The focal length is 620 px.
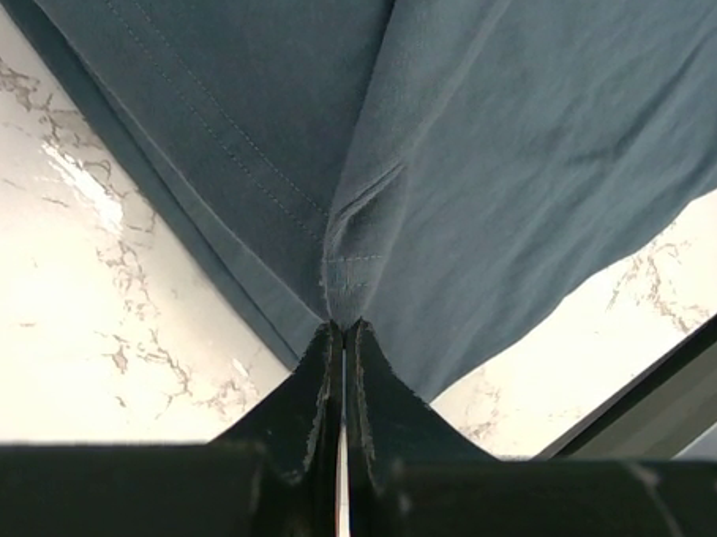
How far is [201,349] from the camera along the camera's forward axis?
10.46 inches

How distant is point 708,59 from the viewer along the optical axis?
32.2 cm

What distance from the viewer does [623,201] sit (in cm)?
34.4

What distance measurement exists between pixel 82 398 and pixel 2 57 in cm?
13.6

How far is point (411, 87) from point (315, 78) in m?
0.03

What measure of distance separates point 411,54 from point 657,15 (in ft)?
0.54

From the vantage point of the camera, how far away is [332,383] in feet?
0.34

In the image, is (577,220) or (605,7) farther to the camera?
(577,220)

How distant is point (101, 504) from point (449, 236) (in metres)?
0.27

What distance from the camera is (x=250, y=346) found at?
0.911ft

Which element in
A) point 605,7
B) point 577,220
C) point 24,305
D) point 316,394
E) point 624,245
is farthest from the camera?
point 624,245

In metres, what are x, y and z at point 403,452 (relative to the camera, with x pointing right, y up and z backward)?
(0.006, -0.023, -0.077)

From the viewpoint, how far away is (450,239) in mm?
295

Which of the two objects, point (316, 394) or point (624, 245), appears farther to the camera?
point (624, 245)

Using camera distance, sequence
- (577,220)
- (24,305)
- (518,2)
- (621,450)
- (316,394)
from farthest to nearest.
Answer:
(621,450) > (577,220) > (518,2) > (24,305) > (316,394)

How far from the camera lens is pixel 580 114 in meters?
0.30

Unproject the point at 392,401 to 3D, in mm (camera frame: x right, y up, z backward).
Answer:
(5, -21, -96)

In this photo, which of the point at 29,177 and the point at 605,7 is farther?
the point at 605,7

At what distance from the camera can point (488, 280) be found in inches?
12.82

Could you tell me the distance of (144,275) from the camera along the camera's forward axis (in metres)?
0.24

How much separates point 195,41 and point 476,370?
0.820 ft

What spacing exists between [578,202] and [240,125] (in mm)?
201

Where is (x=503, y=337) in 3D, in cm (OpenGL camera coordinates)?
(8.2, -3.9, -35.3)
